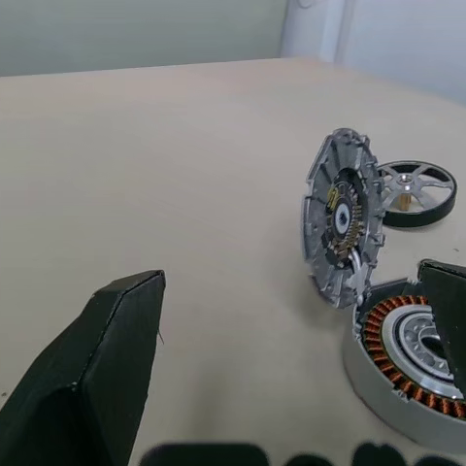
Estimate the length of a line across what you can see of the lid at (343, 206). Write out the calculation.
Real span ≈ 7.9 cm
Opposite edges: (343, 128), (343, 308)
Apparent span = 308 − 128 = 180 px
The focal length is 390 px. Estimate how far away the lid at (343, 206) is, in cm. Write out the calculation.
Depth = focal length × real span ÷ apparent span = 390 × 7.9 ÷ 180 = 17.1 cm
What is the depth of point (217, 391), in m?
0.174
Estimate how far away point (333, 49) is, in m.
0.934
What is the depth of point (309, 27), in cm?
98.0
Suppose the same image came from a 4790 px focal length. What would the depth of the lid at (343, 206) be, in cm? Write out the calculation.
Depth = focal length × real span ÷ apparent span = 4790 × 7.9 ÷ 180 = 210.2 cm
